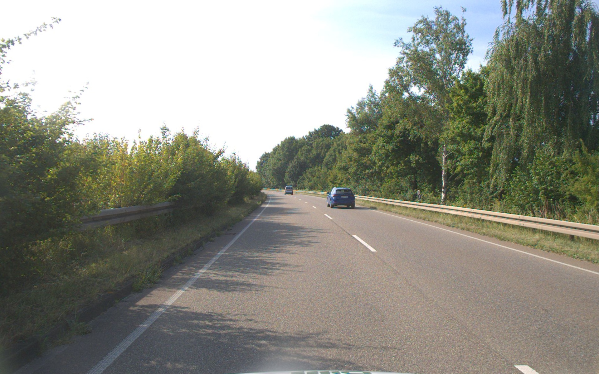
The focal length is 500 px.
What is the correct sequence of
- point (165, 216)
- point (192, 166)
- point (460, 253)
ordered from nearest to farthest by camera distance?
1. point (460, 253)
2. point (165, 216)
3. point (192, 166)

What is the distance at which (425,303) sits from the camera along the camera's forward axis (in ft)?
22.0

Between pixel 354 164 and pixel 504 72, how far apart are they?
34324 millimetres

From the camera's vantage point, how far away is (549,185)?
20.2 meters

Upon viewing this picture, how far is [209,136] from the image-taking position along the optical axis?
68.7 feet

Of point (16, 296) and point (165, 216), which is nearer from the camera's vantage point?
point (16, 296)

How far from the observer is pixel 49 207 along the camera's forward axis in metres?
5.80

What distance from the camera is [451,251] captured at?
40.3ft

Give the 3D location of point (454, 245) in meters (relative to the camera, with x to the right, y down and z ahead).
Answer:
(4.05, 1.57, 13.57)

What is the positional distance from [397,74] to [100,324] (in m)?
30.3

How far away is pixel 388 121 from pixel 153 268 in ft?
106

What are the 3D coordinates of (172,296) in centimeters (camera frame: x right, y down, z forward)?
(-186, 150, 707)

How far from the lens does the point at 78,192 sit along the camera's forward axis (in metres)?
6.07

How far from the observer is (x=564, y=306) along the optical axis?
6.57 meters

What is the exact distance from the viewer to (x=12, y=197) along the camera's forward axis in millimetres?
4993

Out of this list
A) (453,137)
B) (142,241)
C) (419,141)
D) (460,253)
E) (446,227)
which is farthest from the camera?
(419,141)

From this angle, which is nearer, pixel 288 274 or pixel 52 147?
pixel 52 147

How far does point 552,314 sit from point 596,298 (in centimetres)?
146

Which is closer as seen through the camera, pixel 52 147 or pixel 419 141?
pixel 52 147

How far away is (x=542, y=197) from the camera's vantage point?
19617 mm

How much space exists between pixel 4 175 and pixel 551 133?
857 inches

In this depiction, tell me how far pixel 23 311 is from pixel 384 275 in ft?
18.4

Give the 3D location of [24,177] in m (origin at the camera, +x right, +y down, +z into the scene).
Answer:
(-3.08, -0.06, 5.54)
